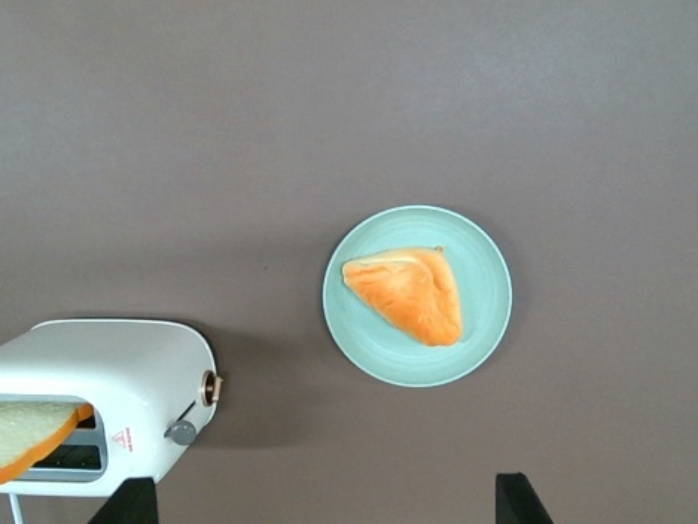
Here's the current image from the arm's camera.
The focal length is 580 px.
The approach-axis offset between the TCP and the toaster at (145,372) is 36.9 cm.
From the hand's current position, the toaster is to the left.
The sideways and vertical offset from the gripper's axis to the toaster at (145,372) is 20.0 cm to the left and 8.7 cm down.
